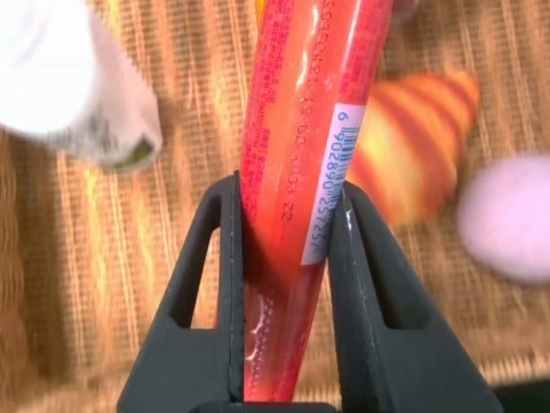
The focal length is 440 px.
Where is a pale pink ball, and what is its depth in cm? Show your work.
Location: (529, 213)
Endpoints: (530, 155), (530, 284)
Apparent size = 284 − 155 = 129 px
True size ≈ 6.7 cm
Depth = focal length × true size ÷ apparent size = 440 × 6.7 ÷ 129 = 22.9 cm
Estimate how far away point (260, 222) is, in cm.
11.3
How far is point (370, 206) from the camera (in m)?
0.11
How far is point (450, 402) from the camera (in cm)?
6.9
